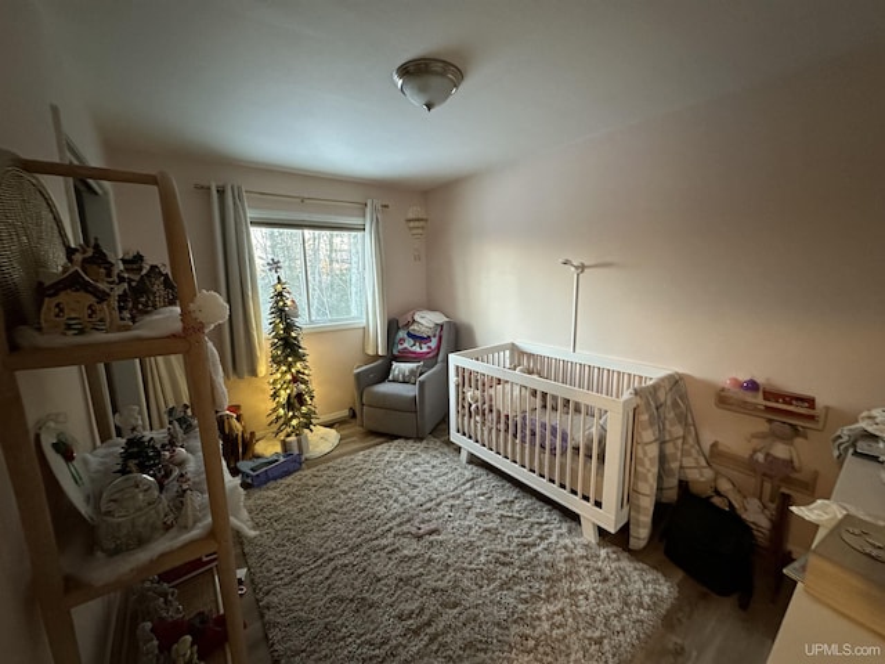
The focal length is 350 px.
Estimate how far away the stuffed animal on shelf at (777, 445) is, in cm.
175.6
